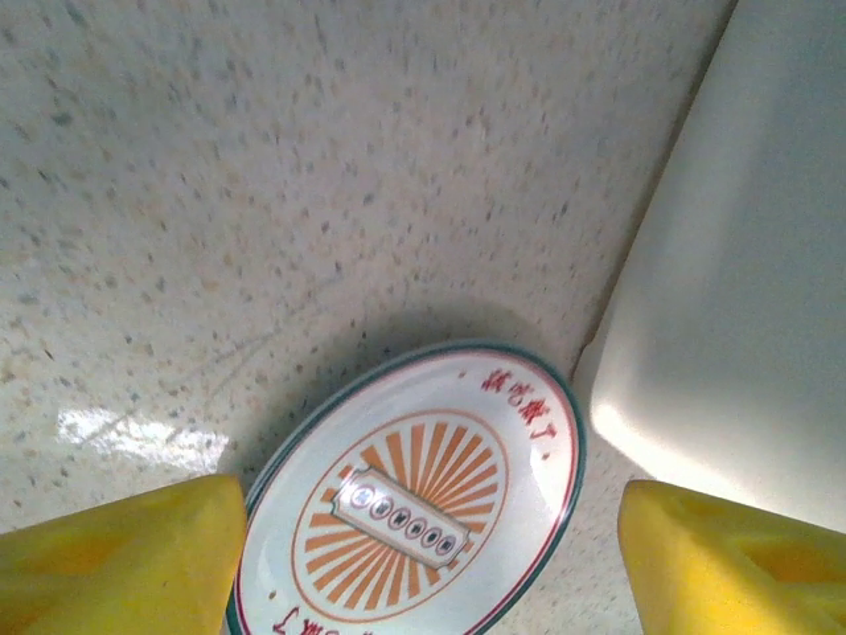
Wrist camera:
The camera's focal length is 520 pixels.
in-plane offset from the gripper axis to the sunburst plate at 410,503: 9 millimetres to the left, 115 millimetres down
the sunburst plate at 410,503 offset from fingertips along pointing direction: 108 millimetres
